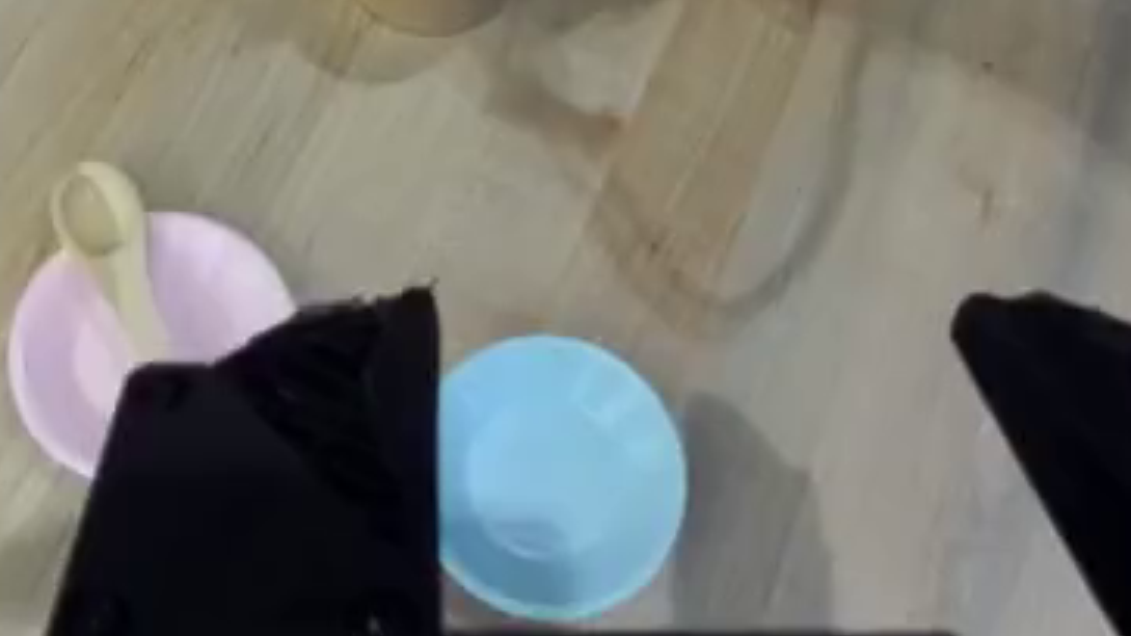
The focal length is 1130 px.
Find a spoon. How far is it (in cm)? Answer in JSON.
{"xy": [95, 197], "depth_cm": 32.3}
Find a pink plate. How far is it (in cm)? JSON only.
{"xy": [219, 288], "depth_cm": 32.9}
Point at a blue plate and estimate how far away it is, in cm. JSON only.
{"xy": [559, 441], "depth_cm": 32.9}
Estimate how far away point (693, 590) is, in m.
0.32
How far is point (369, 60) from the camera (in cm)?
36.9
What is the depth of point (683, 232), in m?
0.36
